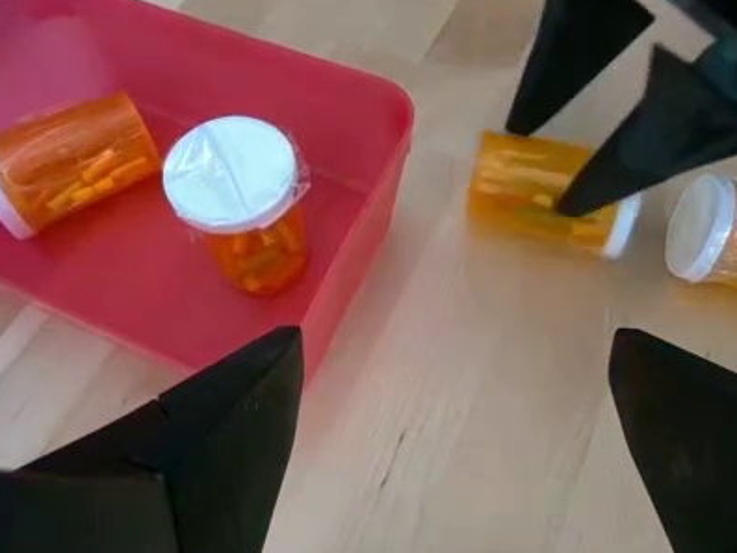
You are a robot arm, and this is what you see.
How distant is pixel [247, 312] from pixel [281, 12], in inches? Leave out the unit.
7.2

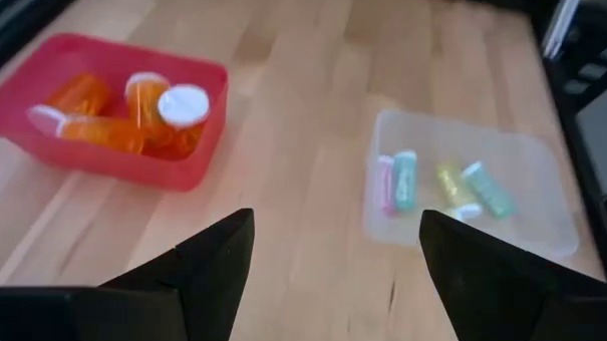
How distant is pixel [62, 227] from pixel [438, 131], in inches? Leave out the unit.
15.0

